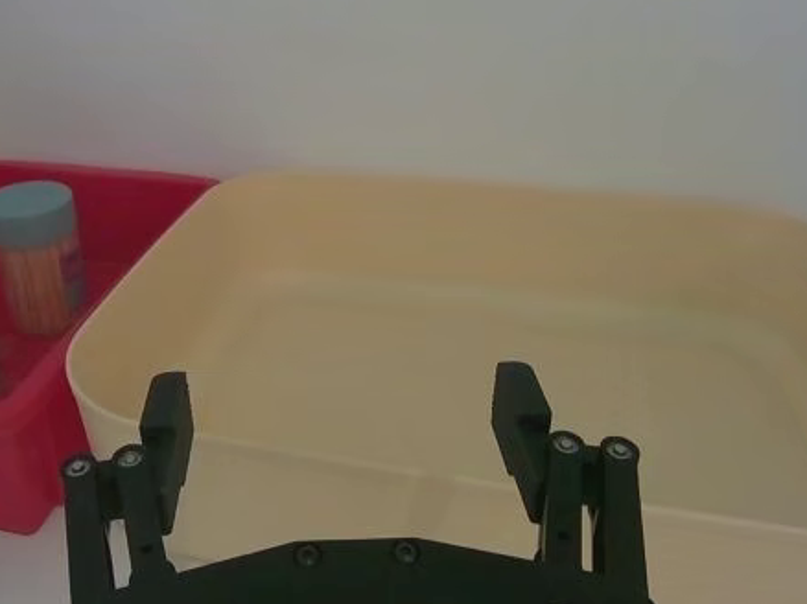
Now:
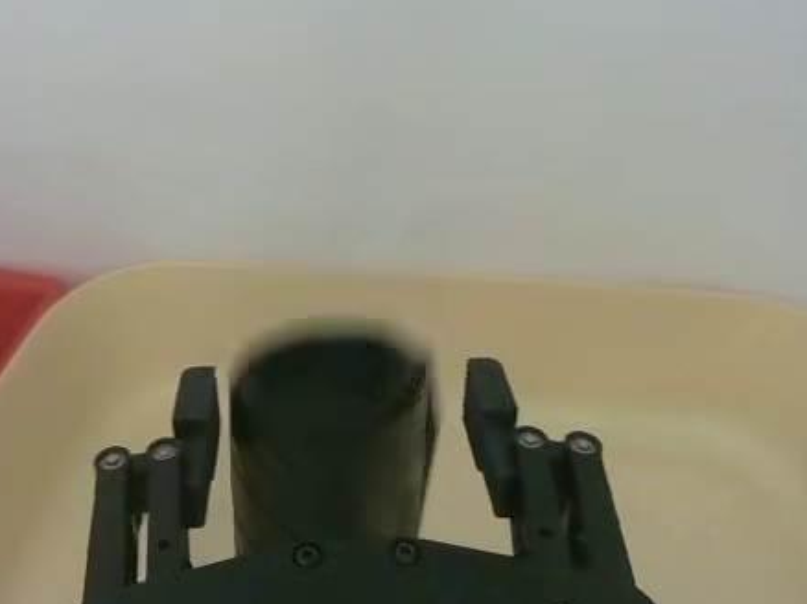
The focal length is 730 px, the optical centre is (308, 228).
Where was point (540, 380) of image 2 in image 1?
[580, 279]
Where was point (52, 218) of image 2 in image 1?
[212, 135]
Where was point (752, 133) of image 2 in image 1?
[737, 74]
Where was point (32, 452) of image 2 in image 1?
[193, 281]
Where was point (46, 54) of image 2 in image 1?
[232, 4]
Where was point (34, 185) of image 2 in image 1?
[203, 107]
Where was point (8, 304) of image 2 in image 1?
[175, 195]
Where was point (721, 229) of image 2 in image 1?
[719, 154]
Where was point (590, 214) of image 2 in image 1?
[618, 139]
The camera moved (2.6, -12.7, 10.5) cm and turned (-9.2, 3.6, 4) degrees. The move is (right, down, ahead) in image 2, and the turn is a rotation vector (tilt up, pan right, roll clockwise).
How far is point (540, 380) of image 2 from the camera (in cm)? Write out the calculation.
Same point in image 1: (580, 279)
Lens distortion: small
Corrected for the turn = (580, 279) rotated by (9.2, -3.6, -4) degrees = (529, 145)
Shift in y = 145 - 380 = -235 px
Pixels from centre = 145 - 228 = -83 px
Depth = (focal length × move down - pixels from centre × move ahead) / shift = (730 × (-12.7) - (-83) × 10.5) / (-235) = (-9271 - (-871.5)) / (-235) = -8399.5 / (-235) = 35.7 cm
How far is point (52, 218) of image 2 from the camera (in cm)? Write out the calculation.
Same point in image 1: (212, 135)
Lens distortion: small
Corrected for the turn = (212, 135) rotated by (9.2, -3.6, -4) degrees = (150, 20)
Shift in y = 20 - 218 = -198 px
Pixels from centre = 20 - 228 = -208 px
Depth = (focal length × move down - pixels from centre × move ahead) / shift = (730 × (-12.7) - (-208) × 10.5) / (-198) = (-9271 - (-2184)) / (-198) = -7087 / (-198) = 35.8 cm
